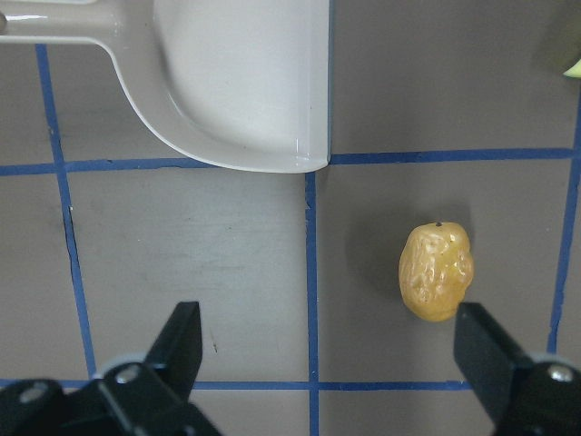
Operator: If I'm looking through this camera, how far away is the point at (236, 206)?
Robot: 42.5 cm
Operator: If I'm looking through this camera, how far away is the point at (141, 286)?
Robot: 44.6 cm
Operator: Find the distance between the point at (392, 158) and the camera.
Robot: 40.9 cm
